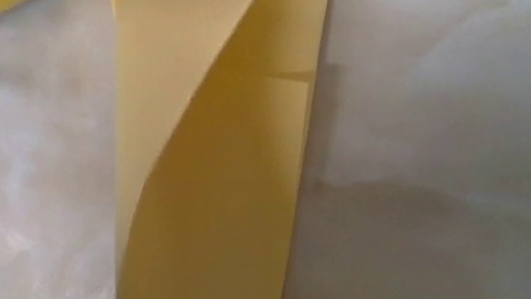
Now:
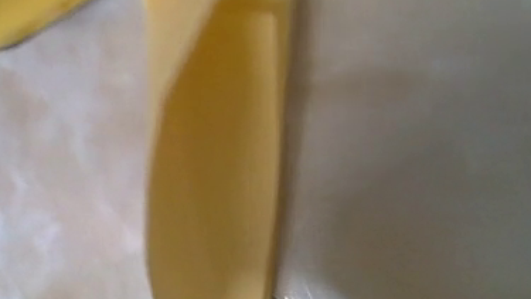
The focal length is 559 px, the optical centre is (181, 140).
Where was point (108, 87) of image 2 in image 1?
[65, 125]
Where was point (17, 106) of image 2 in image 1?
out of view
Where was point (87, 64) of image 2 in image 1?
[41, 93]
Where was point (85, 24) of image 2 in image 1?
[47, 47]
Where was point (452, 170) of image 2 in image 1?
out of view
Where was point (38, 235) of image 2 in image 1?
out of view
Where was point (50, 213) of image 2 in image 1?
out of view
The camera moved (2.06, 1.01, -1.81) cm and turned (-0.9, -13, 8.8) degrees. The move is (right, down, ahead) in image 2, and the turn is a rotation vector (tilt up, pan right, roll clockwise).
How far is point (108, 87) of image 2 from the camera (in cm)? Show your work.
Same point in image 1: (65, 125)
Lens distortion: small
Corrected for the turn = (65, 125) rotated by (0.9, 13, -8.8) degrees = (191, 125)
Parallax in x = 191 - 108 = 83 px
Pixels from centre = 191 - 181 = 10 px
Depth = (focal length · move right - pixels from centre · move ahead) / parallax = (559 · 2.06 - 10 · (-1.81)) / 83 = (1151.54 - (-18.1)) / 83 = 1169.64 / 83 = 14.1 cm
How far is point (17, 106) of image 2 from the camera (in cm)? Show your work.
Same point in image 1: out of view, so can't triangulate
Estimated depth ≈ 17.0 cm
